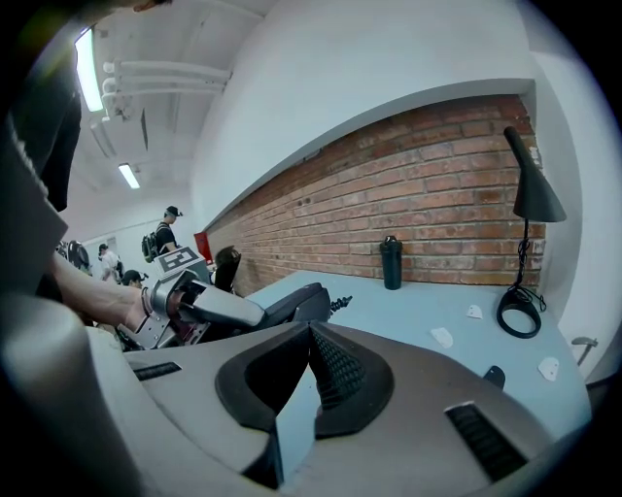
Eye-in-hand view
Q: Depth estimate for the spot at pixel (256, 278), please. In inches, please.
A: Around 64.6 inches
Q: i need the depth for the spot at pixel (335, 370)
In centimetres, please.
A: Around 7.2 centimetres
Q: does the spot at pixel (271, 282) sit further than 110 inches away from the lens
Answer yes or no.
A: No
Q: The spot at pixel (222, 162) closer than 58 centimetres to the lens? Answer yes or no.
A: No
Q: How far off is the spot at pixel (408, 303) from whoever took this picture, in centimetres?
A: Around 42.2 centimetres
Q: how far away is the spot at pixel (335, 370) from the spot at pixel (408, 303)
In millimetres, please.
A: Around 483 millimetres
